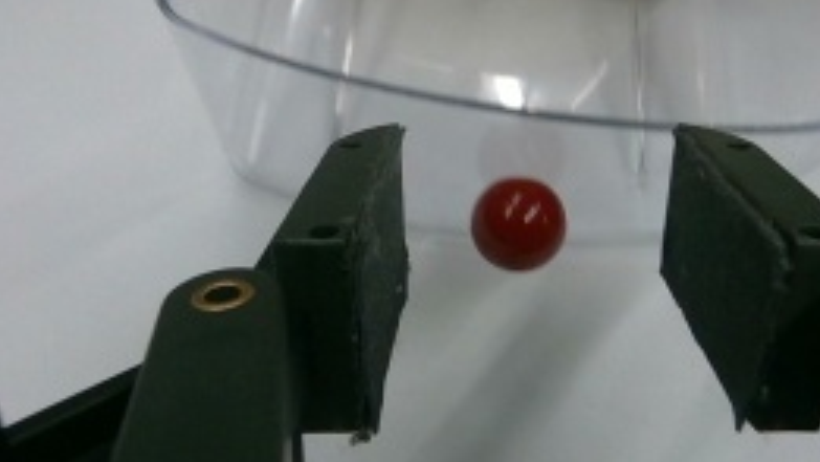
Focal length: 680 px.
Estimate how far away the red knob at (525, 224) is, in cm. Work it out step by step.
Physical size ≈ 1.4 cm
Endpoints: (472, 224), (563, 224)
Apparent size = 563 - 472 = 91 px
Depth = focal length × physical size / apparent size = 680 × 1.4 / 91 = 10.5 cm
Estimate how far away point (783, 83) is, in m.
0.217
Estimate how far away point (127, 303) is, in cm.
13.2
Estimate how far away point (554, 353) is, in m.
0.138
